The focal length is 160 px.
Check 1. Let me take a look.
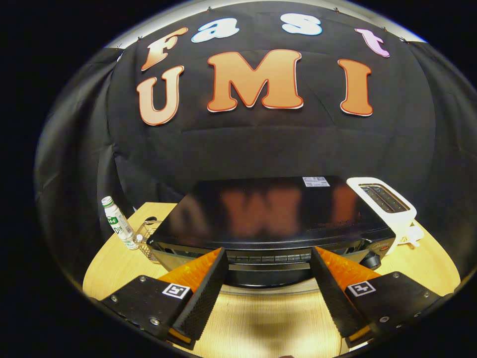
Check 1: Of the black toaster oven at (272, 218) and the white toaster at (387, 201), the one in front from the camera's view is the black toaster oven.
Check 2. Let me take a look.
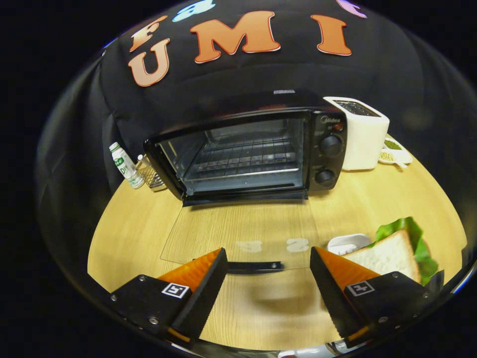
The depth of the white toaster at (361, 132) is 25.0 cm.
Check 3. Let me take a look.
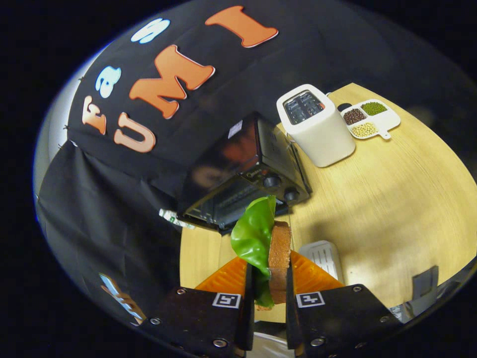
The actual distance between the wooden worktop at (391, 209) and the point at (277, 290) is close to 28.4 cm.
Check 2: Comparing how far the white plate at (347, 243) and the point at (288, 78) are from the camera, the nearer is the white plate at (347, 243).
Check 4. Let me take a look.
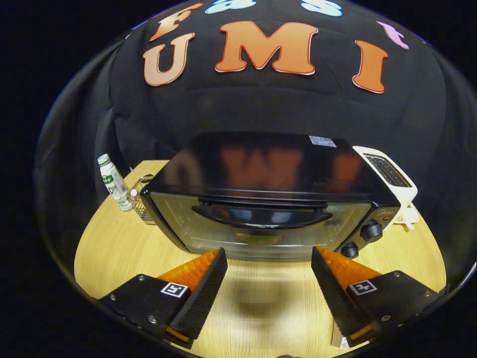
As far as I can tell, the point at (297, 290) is 19.5 cm from the camera.
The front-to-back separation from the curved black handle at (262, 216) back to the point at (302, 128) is 39.3 cm.
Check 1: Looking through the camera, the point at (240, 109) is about 52.1 cm away.
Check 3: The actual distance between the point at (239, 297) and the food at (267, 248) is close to 5.1 cm.
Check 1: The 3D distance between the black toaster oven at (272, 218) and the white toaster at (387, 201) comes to 25.5 cm.
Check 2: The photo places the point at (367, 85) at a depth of 41.1 cm.
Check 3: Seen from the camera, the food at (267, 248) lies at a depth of 10.7 cm.
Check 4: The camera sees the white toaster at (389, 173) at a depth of 22.0 cm.
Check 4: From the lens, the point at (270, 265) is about 24.4 cm away.
